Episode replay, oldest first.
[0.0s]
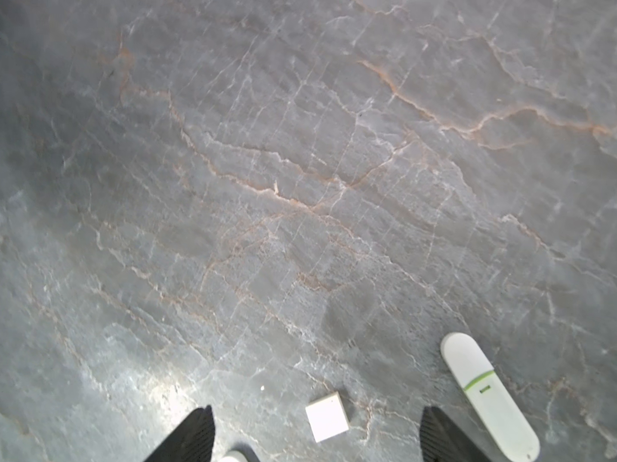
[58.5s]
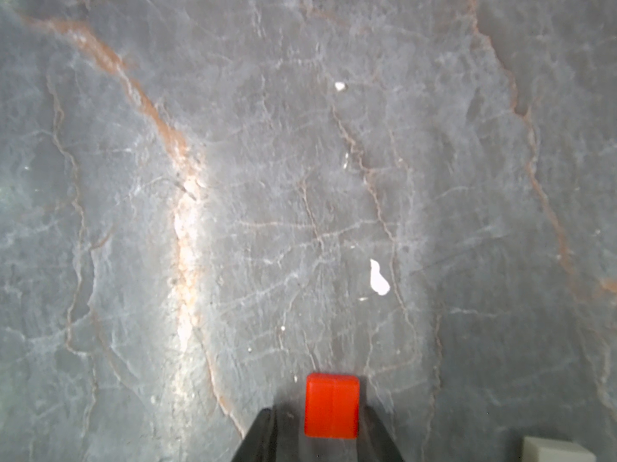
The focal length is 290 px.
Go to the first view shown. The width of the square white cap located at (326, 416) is 0.7 inches.
